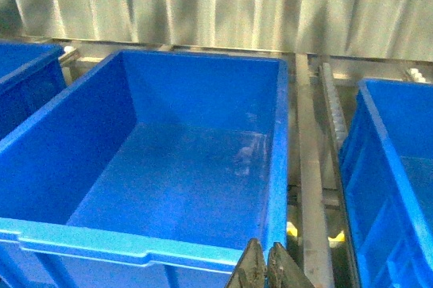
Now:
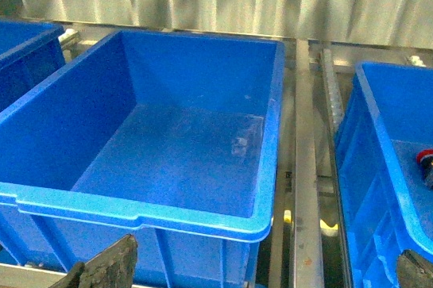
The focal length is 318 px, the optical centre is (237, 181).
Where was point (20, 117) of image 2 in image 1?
[21, 146]
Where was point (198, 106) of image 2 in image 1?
[199, 124]
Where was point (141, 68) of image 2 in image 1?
[141, 87]
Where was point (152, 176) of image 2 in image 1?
[156, 199]
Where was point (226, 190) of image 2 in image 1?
[232, 212]
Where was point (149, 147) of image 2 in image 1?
[151, 168]
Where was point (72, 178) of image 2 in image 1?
[73, 205]
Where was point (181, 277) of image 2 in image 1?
out of view
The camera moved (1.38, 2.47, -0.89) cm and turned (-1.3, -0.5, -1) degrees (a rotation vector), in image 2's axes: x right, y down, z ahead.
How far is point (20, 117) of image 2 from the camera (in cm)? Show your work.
Same point in image 1: (21, 146)
Lens distortion: small
Corrected for the turn = (21, 146) rotated by (1.3, 0.5, 1) degrees = (25, 135)
Disparity in y = 135 − 117 = 18 px
Pixels from centre = 135 − 181 = -46 px
Depth = (focal length × move down − pixels from centre × move ahead) ÷ disparity = (318 × 2.47 − (-46) × (-0.89)) ÷ 18 = (785.46 − 40.94) ÷ 18 = 744.52 ÷ 18 = 41.4 cm
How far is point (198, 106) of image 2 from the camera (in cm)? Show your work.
Same point in image 1: (199, 124)
Lens distortion: small
Corrected for the turn = (199, 124) rotated by (1.3, 0.5, 1) degrees = (203, 116)
Disparity in y = 116 − 106 = 10 px
Pixels from centre = 116 − 181 = -65 px
Depth = (focal length × move down − pixels from centre × move ahead) ÷ disparity = (318 × 2.47 − (-65) × (-0.89)) ÷ 10 = (785.46 − 57.85) ÷ 10 = 727.61 ÷ 10 = 72.8 cm
